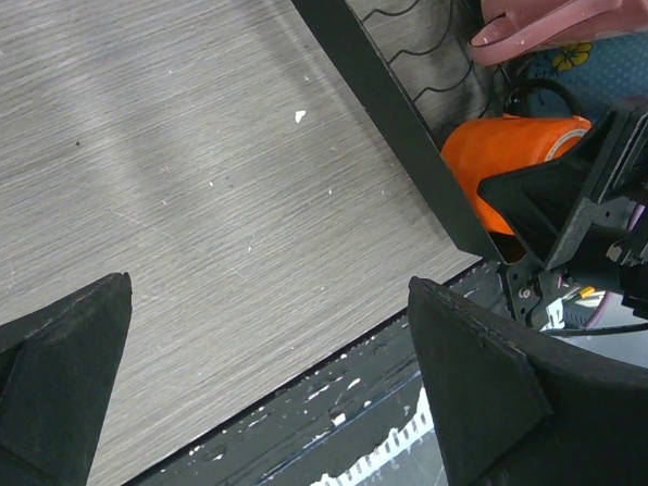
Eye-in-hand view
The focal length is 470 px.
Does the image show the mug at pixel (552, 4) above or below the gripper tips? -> The mug at pixel (552, 4) appears above the gripper tips in the image.
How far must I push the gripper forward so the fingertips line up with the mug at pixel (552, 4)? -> 230 mm ahead.
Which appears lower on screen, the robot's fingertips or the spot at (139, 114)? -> The robot's fingertips are lower in the frame.
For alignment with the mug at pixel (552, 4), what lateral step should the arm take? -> 187 mm to the right, more or less.
